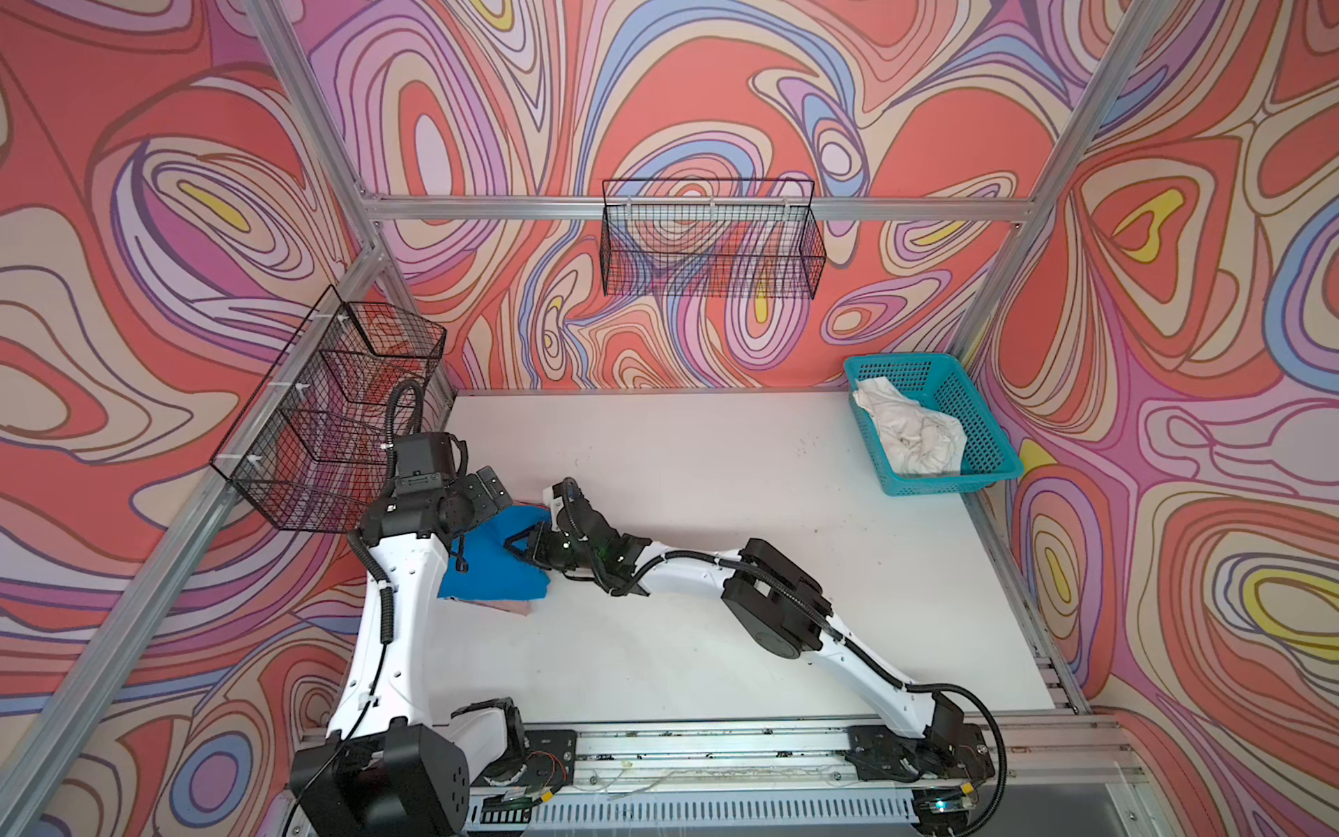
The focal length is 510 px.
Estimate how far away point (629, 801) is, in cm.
71.3
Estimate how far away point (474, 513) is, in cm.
70.3
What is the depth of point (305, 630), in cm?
78.6
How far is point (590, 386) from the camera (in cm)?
127.6
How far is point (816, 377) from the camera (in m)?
1.269
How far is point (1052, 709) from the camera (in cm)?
80.4
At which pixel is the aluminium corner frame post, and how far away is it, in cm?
(327, 122), 80.6 cm
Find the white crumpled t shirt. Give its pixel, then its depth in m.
(918, 439), 1.093 m
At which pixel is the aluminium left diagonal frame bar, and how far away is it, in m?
(190, 536), 0.562 m
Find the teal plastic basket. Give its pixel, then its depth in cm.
(939, 382), 119.5 cm
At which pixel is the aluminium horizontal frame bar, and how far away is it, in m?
(374, 208), 0.904 m
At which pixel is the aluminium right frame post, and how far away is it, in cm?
(1098, 106), 79.4 cm
